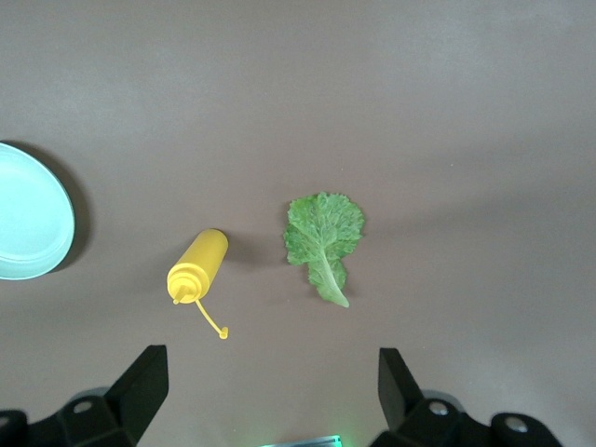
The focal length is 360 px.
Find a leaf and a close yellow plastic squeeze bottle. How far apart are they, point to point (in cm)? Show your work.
Leaf: pixel (326, 223), depth ≈ 51.2 cm
Close yellow plastic squeeze bottle: pixel (191, 275), depth ≈ 38.0 cm
Difference across the image ≈ 16.2 cm
Depth difference = 51.2 − 38.0 = 13.2 cm
Straight-line distance = √(difference across the image² + depth difference²) = √(16.2² + 13.2²) = 20.9 cm
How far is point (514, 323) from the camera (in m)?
0.587
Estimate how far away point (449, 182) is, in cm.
51.5
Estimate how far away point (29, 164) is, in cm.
48.5
